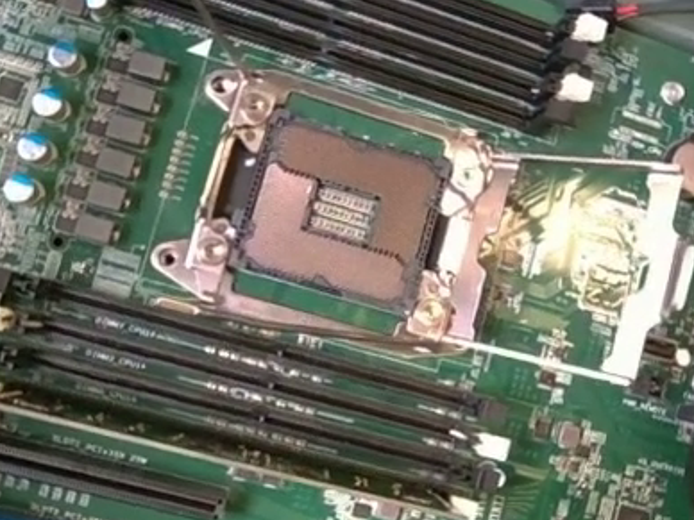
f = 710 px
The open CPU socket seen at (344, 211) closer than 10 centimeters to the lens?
No

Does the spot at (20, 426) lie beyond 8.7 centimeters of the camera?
Yes

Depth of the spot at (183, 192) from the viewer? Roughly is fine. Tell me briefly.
22 centimeters, roughly.

